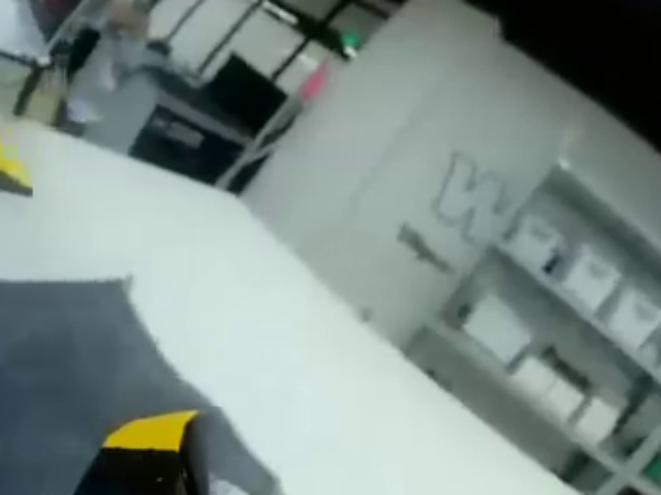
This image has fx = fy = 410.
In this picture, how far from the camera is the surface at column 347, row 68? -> approximately 306.9cm
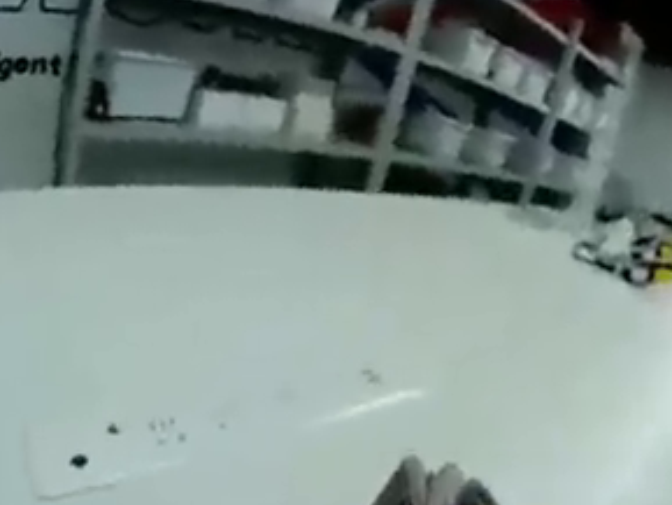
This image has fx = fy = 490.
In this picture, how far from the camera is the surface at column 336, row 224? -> approximately 78.9cm
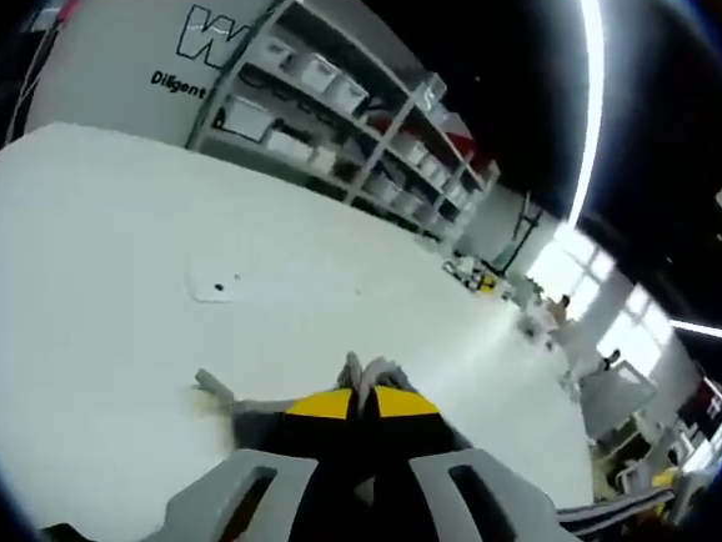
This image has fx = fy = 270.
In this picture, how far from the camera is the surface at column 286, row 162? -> approximately 213.4cm
